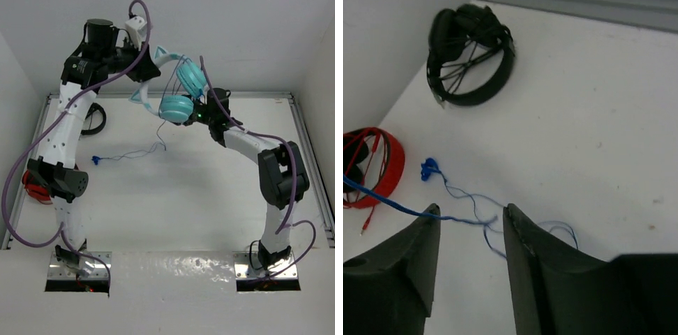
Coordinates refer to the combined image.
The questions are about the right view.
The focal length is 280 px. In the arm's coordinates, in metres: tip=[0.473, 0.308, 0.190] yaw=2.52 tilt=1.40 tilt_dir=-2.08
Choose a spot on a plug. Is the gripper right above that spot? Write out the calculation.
Plug: pixel (429, 168)
Spot straight below the gripper: (579, 266)
Gap right in the picture ≈ -0.217 m
Gap up in the picture ≈ 0.185 m
Picture right, in the arm's axes = (cos(yaw), sin(yaw)) = (cos(2.52), sin(2.52)) = (-0.813, 0.582)
Picture up, in the arm's axes = (-sin(yaw), cos(yaw)) = (-0.582, -0.813)
Move = gap right × picture right + gap up × picture up = -0.217 × (-0.813, 0.582) + 0.185 × (-0.582, -0.813) = (0.069, -0.277) m
New position = tip + move = (0.473, 0.308) + (0.069, -0.277) = (0.542, 0.031) m
Length of the move = √(0.069² + (-0.277)²) = 0.285 m
Lined up (within 0.02 m)? 0.285 ≥ 0.02, so no
